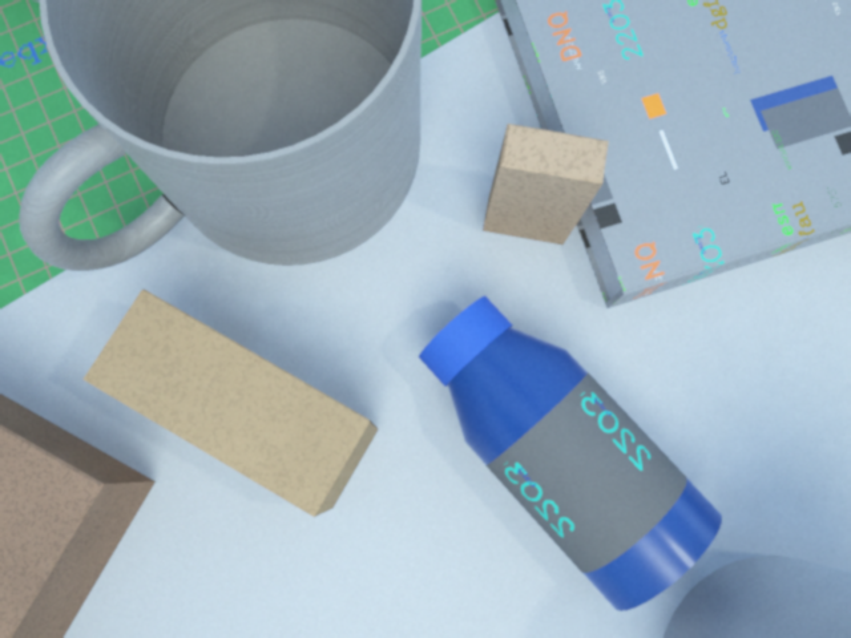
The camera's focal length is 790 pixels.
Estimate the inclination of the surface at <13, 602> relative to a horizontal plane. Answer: around 0 deg
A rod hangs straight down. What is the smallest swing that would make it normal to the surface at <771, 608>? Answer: around 90 deg
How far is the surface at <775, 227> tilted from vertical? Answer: around 90 deg
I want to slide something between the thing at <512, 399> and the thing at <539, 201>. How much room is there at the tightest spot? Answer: around 1 inch
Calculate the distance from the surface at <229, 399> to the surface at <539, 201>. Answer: around 4 inches
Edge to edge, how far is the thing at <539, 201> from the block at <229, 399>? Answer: around 3 inches
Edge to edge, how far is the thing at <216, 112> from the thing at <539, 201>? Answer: around 1 inch
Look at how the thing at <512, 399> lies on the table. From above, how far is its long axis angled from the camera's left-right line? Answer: around 48 deg
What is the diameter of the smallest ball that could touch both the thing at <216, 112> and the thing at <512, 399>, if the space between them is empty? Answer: around 2 inches
